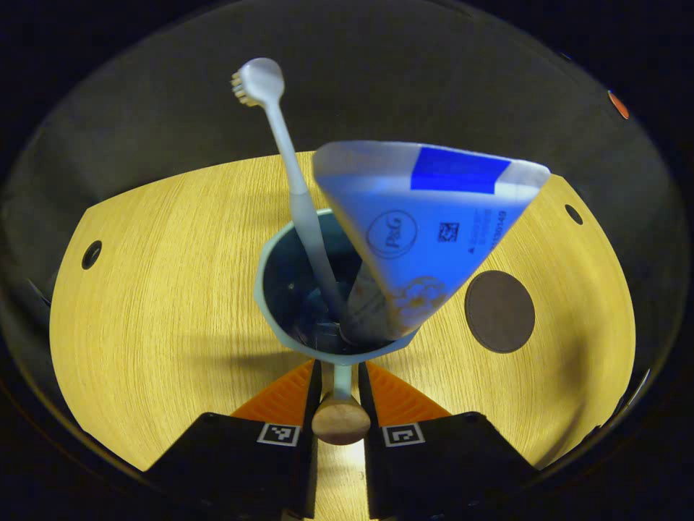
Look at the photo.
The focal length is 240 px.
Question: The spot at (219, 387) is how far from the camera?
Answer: 182 millimetres.

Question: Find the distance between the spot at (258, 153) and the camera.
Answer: 296 millimetres.

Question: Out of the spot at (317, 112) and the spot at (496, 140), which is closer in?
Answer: The spot at (317, 112).

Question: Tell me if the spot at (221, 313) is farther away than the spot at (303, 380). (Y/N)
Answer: Y.

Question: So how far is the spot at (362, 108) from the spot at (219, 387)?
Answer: 415 millimetres.

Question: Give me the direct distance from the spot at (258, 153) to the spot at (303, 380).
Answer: 336 millimetres.

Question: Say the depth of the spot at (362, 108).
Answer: 243 millimetres.

